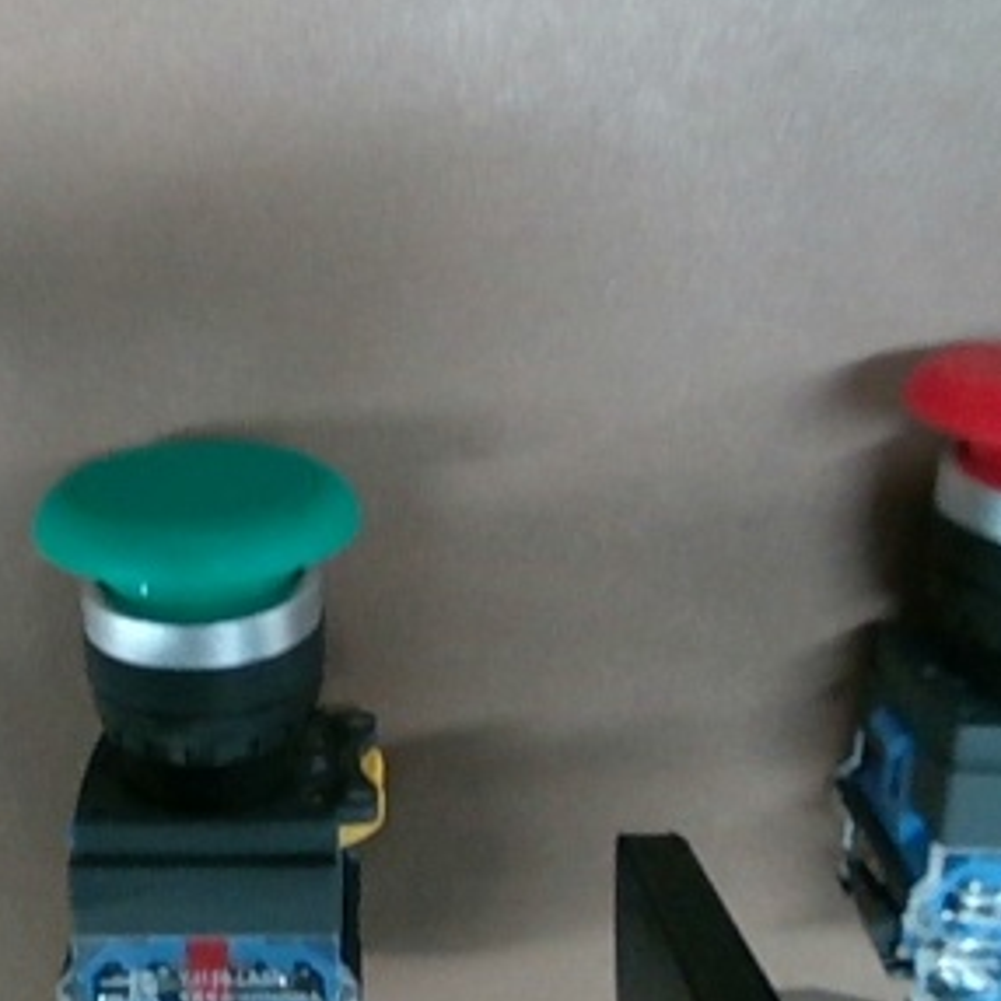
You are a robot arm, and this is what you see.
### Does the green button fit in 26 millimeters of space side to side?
nope

